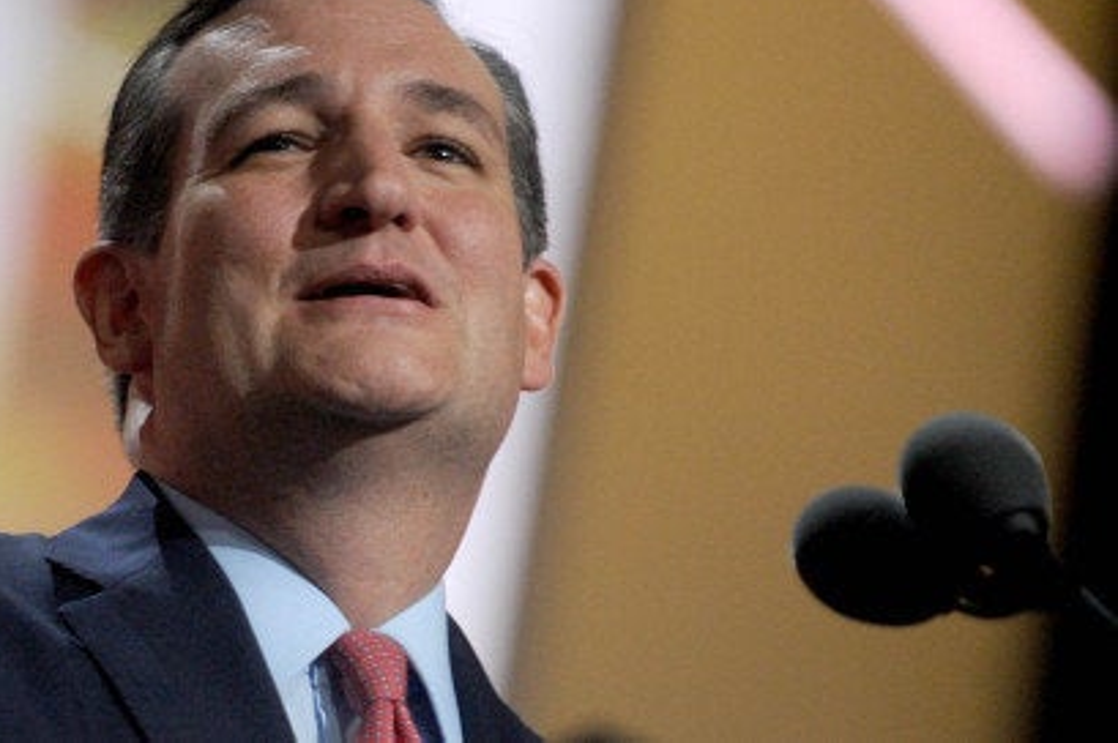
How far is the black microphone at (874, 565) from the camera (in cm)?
422.3
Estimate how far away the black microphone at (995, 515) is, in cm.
418.4
